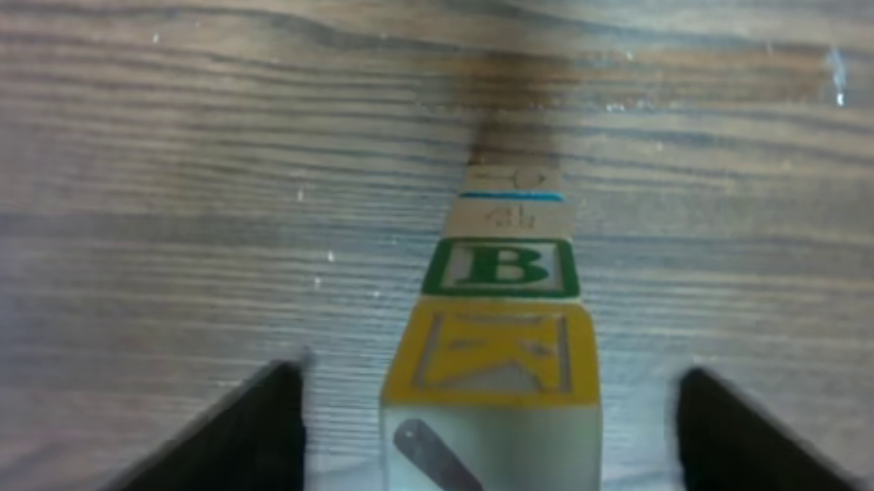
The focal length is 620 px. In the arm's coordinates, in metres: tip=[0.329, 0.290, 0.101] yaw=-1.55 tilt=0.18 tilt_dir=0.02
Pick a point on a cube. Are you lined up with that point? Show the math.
Cube: pixel (493, 381)
Spot straight below the gripper: (504, 397)
Offset right in the picture ≈ -0.002 m
Offset up in the picture ≈ 0.009 m
Picture right, in the arm's axes = (cos(yaw), sin(yaw)) = (cos(-1.55), sin(-1.55)) = (0.021, -1.000)
Picture up, in the arm's axes = (-sin(yaw), cos(yaw)) = (1.000, 0.021)
Move = offset right × picture right + offset up × picture up = -0.002 × (0.021, -1.000) + 0.009 × (1.000, 0.021) = (0.009, 0.002) m
Target = tip + move = (0.329, 0.290) + (0.009, 0.002) = (0.338, 0.292) m
Length of the move = √(0.009² + 0.002²) = 0.009 m
Lined up (within 0.02 m)? 0.009 < 0.02, so yes
